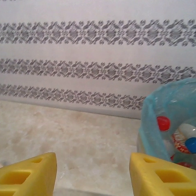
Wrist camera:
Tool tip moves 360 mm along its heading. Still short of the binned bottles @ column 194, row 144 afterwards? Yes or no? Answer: no
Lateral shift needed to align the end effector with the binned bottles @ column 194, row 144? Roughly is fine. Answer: right: 8 in
